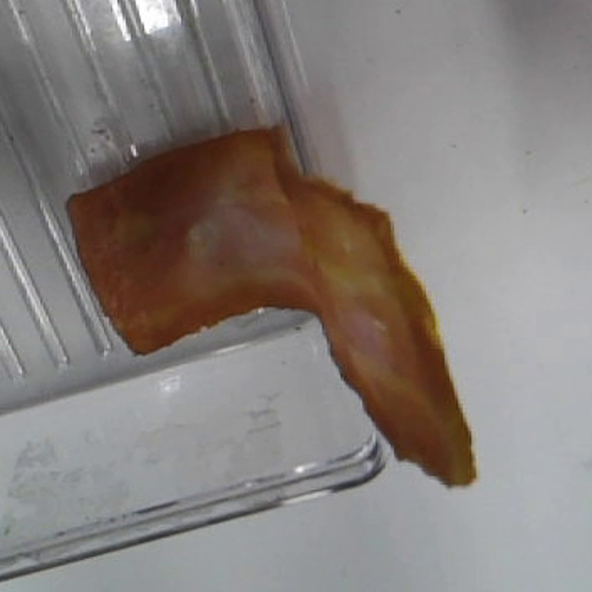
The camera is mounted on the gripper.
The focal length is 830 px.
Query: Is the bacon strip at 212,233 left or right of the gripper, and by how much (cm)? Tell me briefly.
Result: It's 1.7 cm left.
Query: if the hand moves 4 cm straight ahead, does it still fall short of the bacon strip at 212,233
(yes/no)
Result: yes
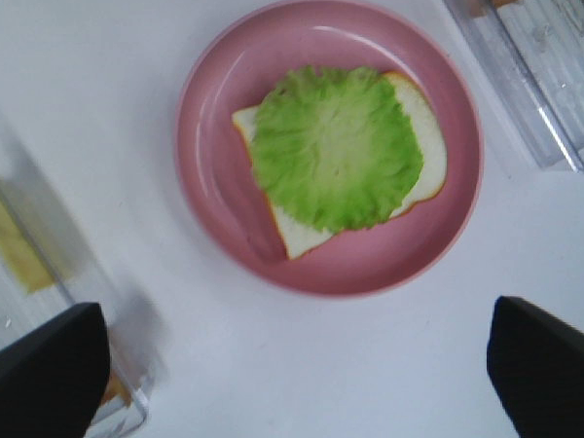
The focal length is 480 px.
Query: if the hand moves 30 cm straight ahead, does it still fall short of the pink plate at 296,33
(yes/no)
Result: no
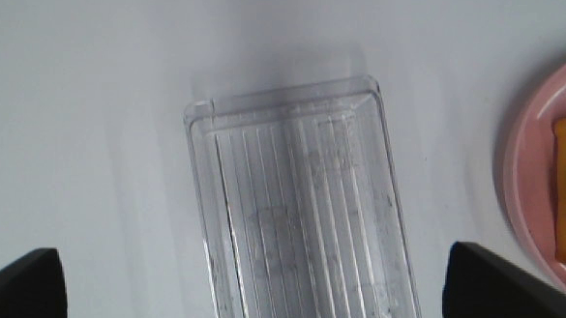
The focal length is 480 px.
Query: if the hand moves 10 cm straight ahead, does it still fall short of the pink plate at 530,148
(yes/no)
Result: yes
